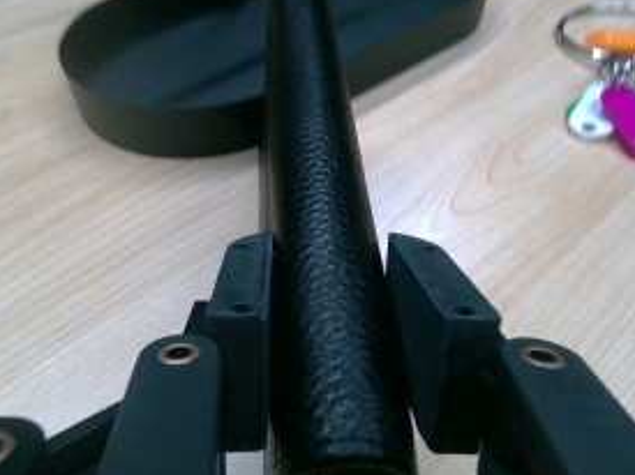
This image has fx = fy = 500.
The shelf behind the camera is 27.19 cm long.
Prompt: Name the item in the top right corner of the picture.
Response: It is a metal key ring with colourful tags on it.

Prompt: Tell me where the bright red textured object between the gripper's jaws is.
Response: The object between the jaws is black, not red.

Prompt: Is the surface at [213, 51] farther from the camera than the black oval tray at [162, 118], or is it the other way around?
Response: surface at [213, 51]

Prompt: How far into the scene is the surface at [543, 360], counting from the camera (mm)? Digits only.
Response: 73

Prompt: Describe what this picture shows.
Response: A black gripper is around a long, dark object with a leathery texture above a pale wood-grain table, with a dark rounded tray and a key ring with colourful tags behind it.

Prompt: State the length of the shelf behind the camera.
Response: 27.19 cm

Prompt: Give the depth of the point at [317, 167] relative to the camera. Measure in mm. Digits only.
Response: 126

